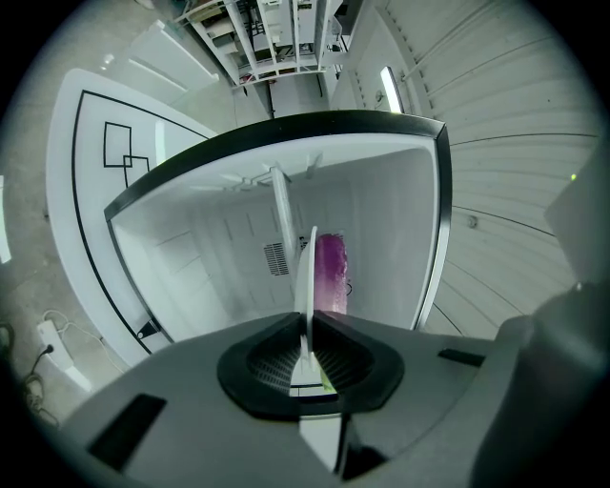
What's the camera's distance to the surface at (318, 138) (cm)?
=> 10.1
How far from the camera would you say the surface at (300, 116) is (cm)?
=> 8.6
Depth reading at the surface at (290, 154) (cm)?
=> 12.1
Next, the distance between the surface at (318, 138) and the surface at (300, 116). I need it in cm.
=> 2.2
